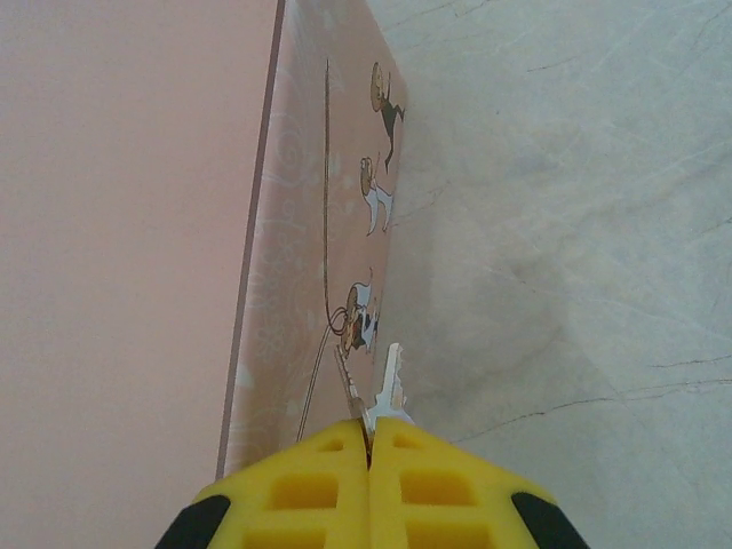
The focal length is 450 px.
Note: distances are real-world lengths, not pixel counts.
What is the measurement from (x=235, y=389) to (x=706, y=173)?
0.141m

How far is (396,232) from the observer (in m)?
0.156

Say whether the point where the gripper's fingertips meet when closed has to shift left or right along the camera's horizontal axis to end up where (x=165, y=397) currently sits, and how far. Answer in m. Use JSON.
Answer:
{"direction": "left", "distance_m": 0.037}

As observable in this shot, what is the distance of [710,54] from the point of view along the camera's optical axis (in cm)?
12.9

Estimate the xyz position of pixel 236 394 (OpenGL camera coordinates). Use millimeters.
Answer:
(-21, -20, -75)

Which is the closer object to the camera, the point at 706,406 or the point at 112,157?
the point at 112,157

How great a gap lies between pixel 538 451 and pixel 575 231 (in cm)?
6.9

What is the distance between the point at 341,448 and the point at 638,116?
130 mm

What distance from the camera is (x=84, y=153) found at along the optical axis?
3.56 inches

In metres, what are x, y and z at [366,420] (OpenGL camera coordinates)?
(0.001, -0.028, -0.088)

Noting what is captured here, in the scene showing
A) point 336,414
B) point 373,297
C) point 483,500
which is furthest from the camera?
point 373,297

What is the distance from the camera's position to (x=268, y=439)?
0.268 feet

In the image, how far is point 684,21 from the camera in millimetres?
132

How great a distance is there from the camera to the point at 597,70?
13.8 centimetres

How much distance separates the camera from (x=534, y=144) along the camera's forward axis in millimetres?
143

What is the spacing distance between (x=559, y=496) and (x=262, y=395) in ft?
0.356

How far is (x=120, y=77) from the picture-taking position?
0.289 ft

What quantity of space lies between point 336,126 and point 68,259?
62 millimetres

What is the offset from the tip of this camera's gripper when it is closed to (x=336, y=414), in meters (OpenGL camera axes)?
(-0.008, 0.000, -0.021)

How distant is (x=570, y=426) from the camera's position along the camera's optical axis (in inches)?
5.39

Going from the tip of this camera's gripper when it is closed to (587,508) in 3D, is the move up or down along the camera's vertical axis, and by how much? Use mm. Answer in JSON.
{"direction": "down", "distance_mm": 35}

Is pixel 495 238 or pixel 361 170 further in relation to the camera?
pixel 495 238

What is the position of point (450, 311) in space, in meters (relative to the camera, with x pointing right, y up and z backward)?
(0.030, -0.012, -0.150)

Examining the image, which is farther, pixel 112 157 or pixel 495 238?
pixel 495 238

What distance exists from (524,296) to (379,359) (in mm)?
52

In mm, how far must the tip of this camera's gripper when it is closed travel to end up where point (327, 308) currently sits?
31

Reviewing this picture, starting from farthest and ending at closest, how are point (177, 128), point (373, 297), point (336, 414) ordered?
point (373, 297)
point (336, 414)
point (177, 128)
